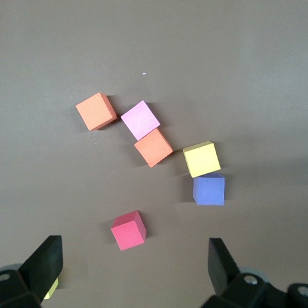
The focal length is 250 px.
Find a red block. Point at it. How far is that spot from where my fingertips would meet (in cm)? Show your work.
Where the fingertips would meet: at (135, 250), depth ≈ 16.4 cm
Red block: at (128, 230), depth ≈ 56.6 cm
Ahead = object depth − fingertip depth = 56.6 − 16.4 = 40.2 cm
Right of the fingertips ≈ -4.2 cm
Down from the fingertips ≈ 10.6 cm
Total distance = √(ahead² + right² + down²) = √(40.2² + (-4.2)² + 10.6²) = 41.8 cm
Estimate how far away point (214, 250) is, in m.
0.137
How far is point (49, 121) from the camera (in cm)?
59.3
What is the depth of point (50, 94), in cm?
58.4
